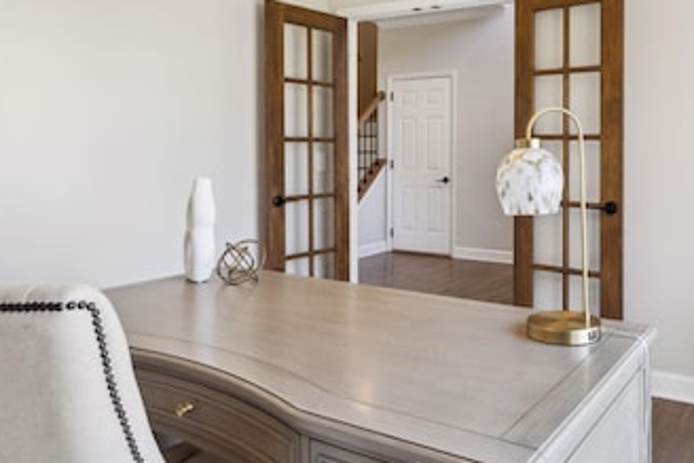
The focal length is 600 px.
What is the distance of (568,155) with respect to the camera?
3.05 m

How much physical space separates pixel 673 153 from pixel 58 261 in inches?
115

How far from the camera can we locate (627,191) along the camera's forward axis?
2.86 m

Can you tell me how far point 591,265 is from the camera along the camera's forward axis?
10.1 ft

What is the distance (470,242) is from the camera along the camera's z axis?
6.73 m

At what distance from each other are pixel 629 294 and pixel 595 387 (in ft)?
6.91

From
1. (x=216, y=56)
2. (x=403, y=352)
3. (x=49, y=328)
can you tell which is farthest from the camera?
(x=216, y=56)

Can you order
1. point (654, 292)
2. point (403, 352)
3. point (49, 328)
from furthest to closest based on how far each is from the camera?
point (654, 292) > point (403, 352) > point (49, 328)

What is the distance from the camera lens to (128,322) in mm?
1736

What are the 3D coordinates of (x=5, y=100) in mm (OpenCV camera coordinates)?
(-1365, -566, 2784)

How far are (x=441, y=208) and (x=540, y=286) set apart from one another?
146 inches

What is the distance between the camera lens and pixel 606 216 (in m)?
2.86

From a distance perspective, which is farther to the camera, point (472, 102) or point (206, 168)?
point (472, 102)

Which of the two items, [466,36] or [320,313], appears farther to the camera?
[466,36]

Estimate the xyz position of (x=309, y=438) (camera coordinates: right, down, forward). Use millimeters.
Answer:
(-47, 339, 1080)

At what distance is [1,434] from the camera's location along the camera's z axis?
97 centimetres

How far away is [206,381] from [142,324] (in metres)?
0.41

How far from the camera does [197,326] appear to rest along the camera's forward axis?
1650 mm

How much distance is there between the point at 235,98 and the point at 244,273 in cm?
179

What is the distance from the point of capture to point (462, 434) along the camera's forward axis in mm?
942

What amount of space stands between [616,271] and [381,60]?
514 cm

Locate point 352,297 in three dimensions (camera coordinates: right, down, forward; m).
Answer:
(0.03, 0.19, 1.86)

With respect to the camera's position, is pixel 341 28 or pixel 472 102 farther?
pixel 472 102
